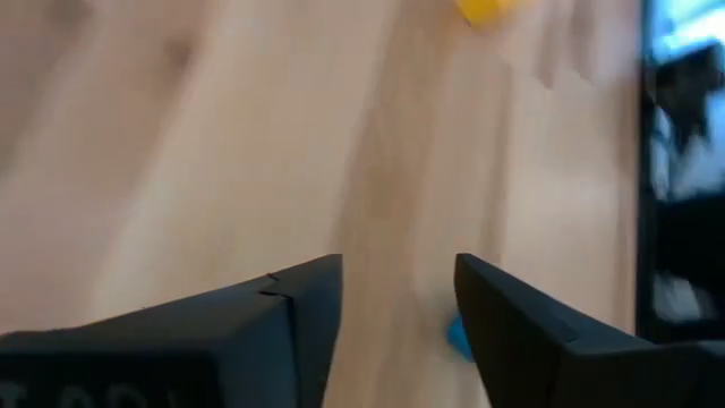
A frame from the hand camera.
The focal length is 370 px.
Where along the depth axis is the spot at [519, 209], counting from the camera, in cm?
24.7

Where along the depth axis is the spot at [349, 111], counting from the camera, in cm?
20.8

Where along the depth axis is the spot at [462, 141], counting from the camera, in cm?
23.8

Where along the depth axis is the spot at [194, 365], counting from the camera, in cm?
3.5

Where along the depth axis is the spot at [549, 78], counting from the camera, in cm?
28.6

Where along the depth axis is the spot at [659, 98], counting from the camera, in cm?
30.8

